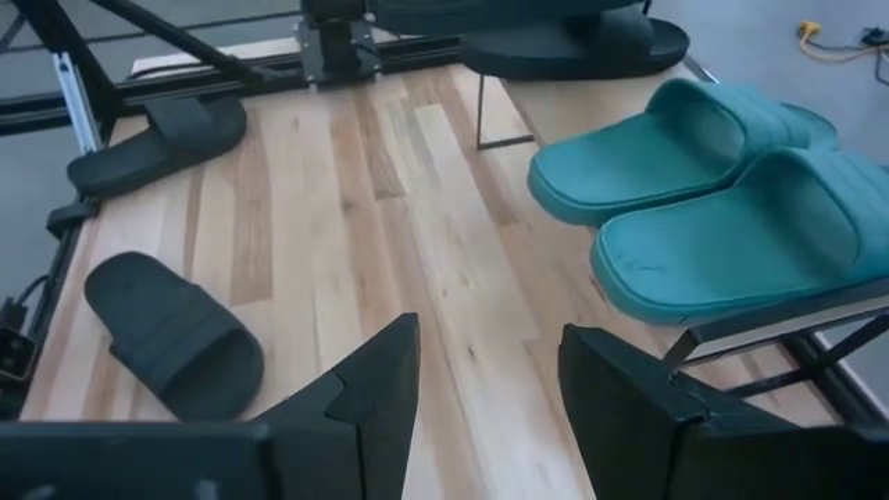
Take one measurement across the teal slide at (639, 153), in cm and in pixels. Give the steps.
Physical span ≈ 20.7 cm
Edge pixels: (530, 192), (782, 104)
Apparent span = sqrt((782 - 530)^2 + (192 - 104)^2) = 267 px
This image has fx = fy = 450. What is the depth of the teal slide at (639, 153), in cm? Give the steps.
Depth = focal length * physical span / apparent span = 450 * 20.7 / 267 = 34.9 cm
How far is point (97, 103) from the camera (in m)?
0.663
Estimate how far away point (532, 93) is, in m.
0.460
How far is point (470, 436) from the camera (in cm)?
39.5
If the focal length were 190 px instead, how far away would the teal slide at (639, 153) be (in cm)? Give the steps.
Depth = focal length * physical span / apparent span = 190 * 20.7 / 267 = 14.7 cm
